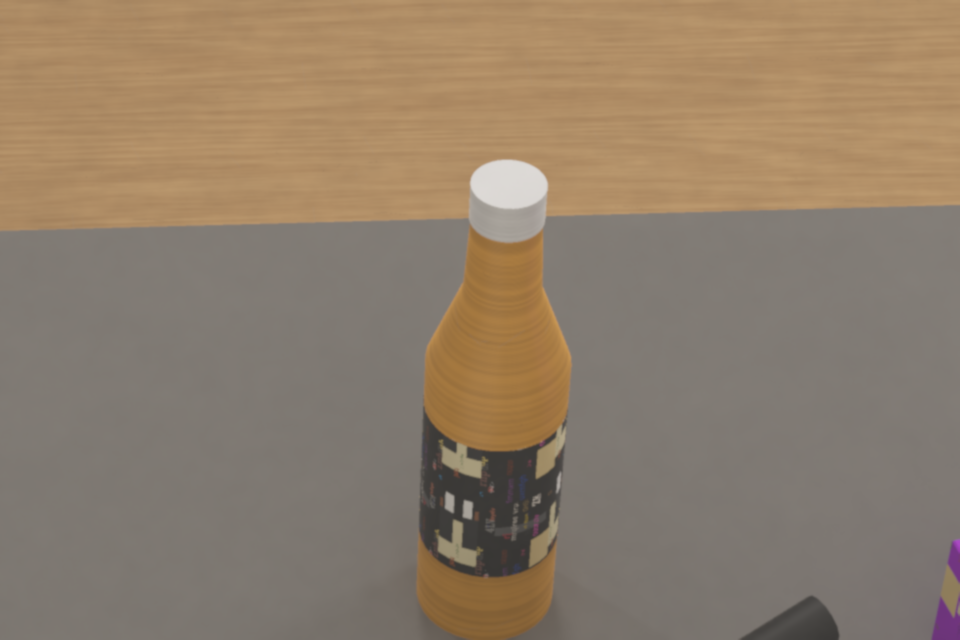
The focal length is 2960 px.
[INFO] pixel (x=463, y=617) z distance from camera: 128 cm
[INFO] distance from camera to the bottle at (x=494, y=423): 120 cm
[INFO] foreground pick, pixel (x=746, y=431) vs pixel (x=51, y=213): Pixel (x=746, y=431)
[INFO] sensor-to-pixel (x=886, y=454) distance: 138 cm
